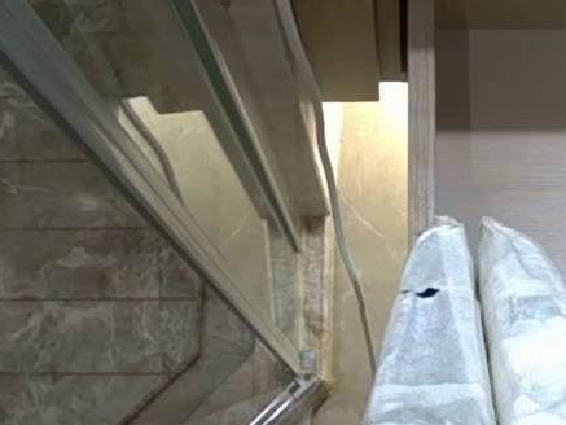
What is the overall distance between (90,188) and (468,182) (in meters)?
0.411

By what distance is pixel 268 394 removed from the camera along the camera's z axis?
758 mm

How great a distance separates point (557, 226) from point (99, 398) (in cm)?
45.3

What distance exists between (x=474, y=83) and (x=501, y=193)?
0.086m

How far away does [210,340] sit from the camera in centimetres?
80.6

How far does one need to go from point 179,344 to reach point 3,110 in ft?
1.001

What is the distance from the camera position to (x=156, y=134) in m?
0.359

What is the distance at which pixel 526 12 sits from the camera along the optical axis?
59.2cm

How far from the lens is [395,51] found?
606 millimetres

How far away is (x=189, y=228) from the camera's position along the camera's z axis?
0.392 meters

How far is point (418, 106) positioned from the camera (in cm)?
50.1

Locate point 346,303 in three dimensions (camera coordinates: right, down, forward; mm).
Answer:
(60, 88, 804)

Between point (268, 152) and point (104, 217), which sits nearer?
point (268, 152)

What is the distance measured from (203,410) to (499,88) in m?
0.393

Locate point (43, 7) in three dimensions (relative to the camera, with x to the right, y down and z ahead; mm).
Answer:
(-65, -55, 246)

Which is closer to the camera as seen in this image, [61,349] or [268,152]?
[268,152]

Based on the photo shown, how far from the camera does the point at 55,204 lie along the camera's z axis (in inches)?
34.16

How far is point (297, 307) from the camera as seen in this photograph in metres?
0.781

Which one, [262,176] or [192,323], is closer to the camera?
[262,176]

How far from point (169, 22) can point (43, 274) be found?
0.519 meters

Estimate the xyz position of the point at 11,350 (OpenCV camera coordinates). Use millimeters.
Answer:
(-253, 131, 818)
